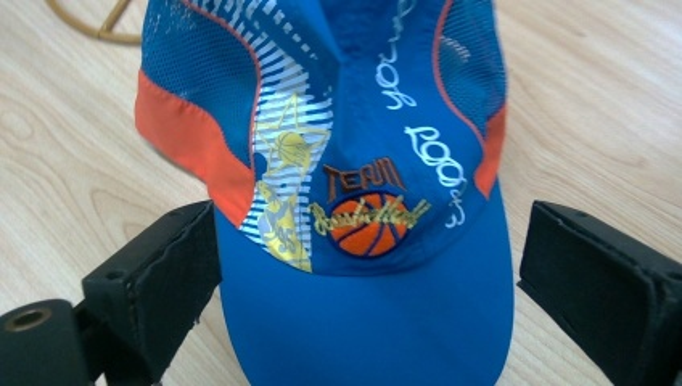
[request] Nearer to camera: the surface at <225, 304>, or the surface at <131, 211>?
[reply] The surface at <225, 304>.
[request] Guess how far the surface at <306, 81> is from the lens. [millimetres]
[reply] 127 mm.
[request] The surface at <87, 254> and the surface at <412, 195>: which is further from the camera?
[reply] The surface at <87, 254>.
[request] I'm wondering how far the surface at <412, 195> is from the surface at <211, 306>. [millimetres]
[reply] 114 mm.
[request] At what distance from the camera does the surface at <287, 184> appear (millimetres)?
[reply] 145 mm.
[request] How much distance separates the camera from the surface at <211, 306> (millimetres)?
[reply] 175 mm.
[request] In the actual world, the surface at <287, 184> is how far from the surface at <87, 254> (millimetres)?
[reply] 123 mm.
